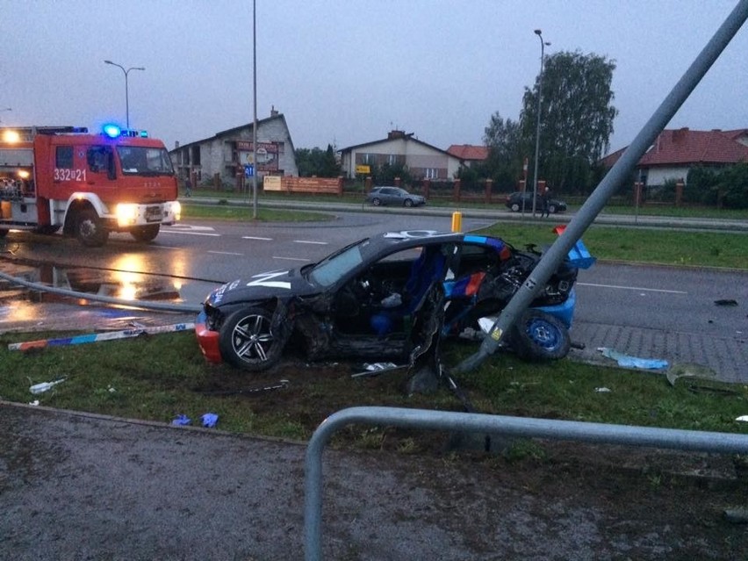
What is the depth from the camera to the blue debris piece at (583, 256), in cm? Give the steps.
Opposite edges: (572, 247), (589, 268)
Actual size parallel to the image plane ≈ 28.5 cm
Size in the image = √((589 - 572)² + (268 - 247)²) = 27 px
Focal length ≈ 700 px
Distance = focal length × actual size / size in the image = 700 × 28.5 / 27 = 738.9 cm
